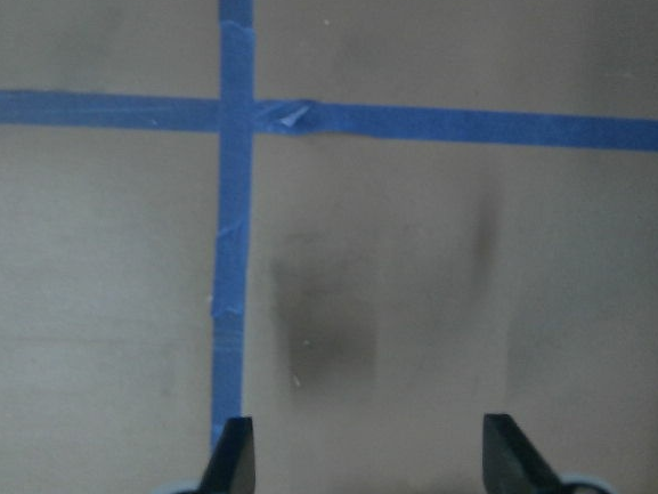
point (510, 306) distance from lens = 18 cm.
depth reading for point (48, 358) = 17 cm.
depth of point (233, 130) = 16 cm.
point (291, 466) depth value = 18 cm.
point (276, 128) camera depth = 16 cm.
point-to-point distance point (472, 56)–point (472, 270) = 7 cm.
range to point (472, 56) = 16 cm.
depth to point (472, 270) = 17 cm.
